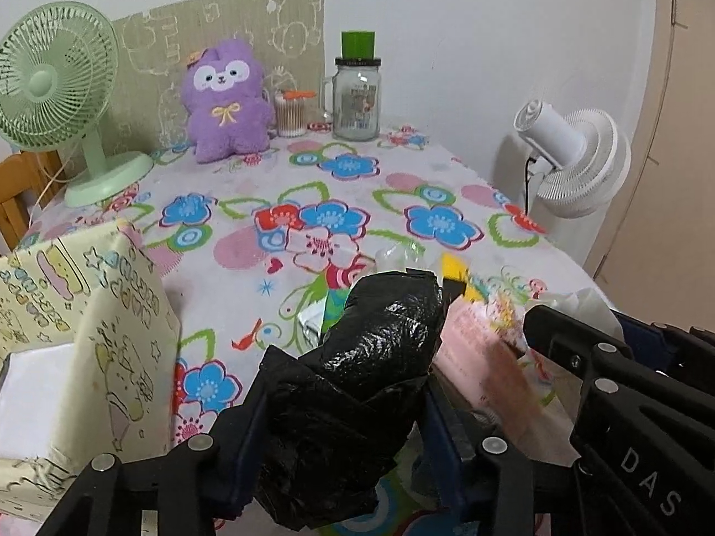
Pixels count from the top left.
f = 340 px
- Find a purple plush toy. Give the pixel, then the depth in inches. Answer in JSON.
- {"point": [227, 104], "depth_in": 17.0}
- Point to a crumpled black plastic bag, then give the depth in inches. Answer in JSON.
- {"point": [357, 391], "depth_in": 4.1}
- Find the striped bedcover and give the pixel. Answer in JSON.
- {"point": null}
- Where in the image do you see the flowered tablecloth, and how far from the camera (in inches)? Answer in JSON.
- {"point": [241, 292], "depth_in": 10.3}
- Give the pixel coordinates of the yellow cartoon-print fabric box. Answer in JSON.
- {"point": [120, 347]}
